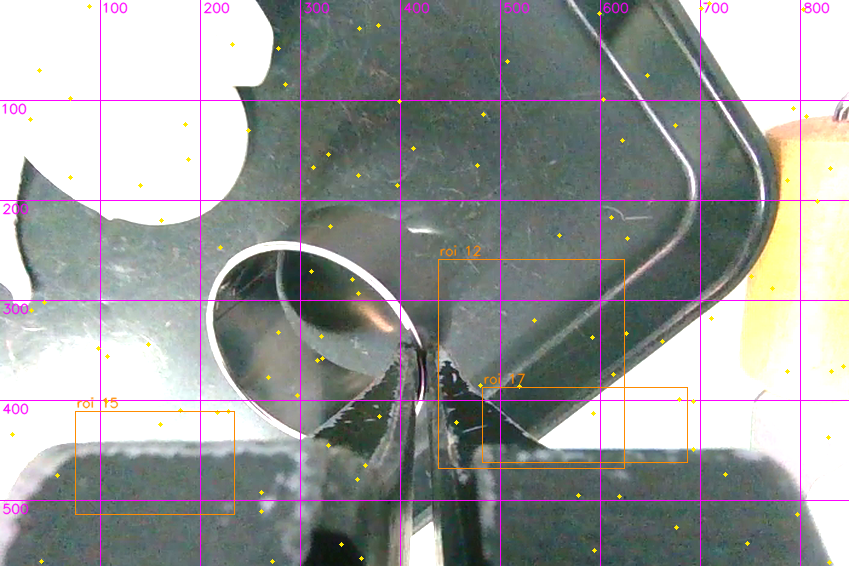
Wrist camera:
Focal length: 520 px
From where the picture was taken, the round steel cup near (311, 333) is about 18.3 cm away.
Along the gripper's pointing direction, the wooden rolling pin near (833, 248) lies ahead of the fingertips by 3.2 cm.
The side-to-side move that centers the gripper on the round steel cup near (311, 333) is 3.9 cm to the left.
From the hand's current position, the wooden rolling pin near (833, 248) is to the right.
